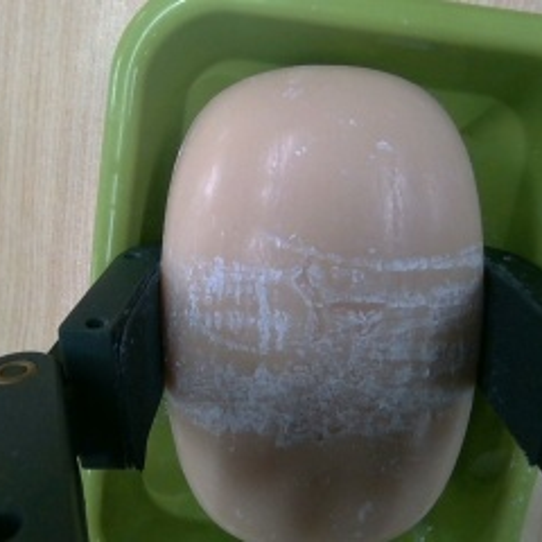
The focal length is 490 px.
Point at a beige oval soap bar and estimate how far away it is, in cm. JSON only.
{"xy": [321, 265], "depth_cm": 6.6}
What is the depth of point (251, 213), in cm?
6.7
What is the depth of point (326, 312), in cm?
6.7
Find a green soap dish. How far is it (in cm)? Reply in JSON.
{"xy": [525, 80], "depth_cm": 8.9}
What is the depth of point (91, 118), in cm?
12.1
